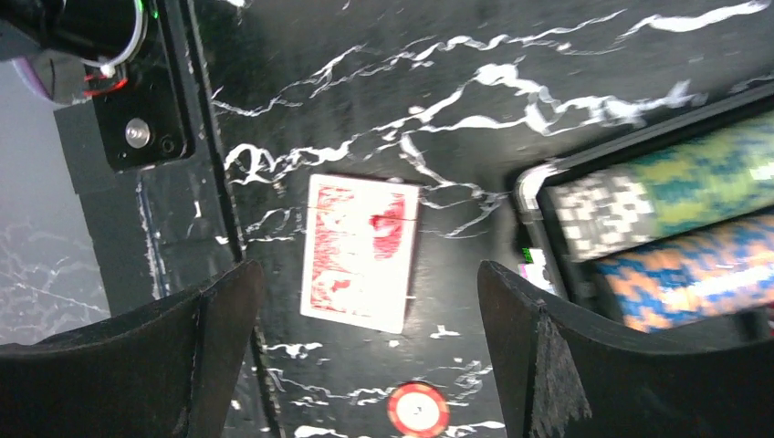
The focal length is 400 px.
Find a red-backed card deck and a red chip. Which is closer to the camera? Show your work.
Red-backed card deck: pixel (361, 210), depth ≈ 23.6 cm
Red chip: pixel (417, 408), depth ≈ 26.3 cm
Comparison: 23.6 < 26.3
Answer: red-backed card deck
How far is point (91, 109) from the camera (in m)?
0.290
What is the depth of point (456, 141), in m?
0.236
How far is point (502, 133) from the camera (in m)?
0.229
